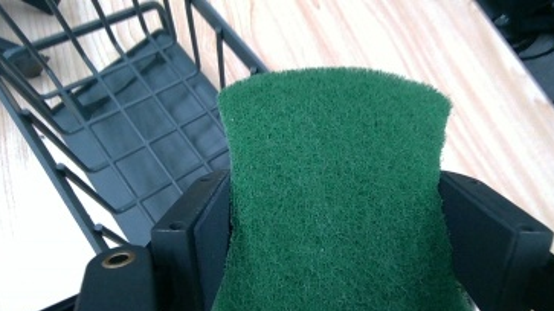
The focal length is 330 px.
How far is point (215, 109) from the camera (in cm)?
20.6
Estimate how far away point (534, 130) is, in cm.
29.5
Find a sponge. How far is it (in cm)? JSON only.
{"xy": [341, 293], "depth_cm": 8.1}
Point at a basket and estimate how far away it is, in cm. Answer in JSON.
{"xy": [122, 122], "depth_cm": 20.2}
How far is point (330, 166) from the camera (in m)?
0.090
